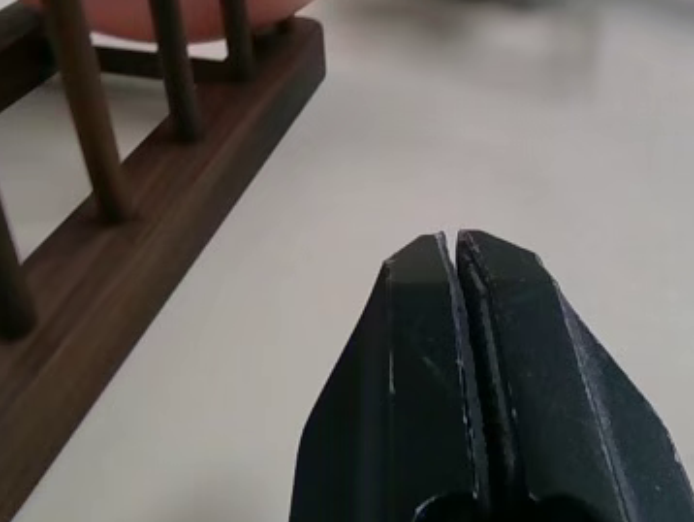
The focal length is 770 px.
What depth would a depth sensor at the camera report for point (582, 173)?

22.7 centimeters

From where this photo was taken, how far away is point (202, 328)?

18.2 centimeters

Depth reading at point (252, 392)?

16.6 centimeters

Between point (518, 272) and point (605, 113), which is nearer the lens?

point (518, 272)

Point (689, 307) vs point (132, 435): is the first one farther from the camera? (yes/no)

yes

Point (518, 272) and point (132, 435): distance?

10.4 centimeters

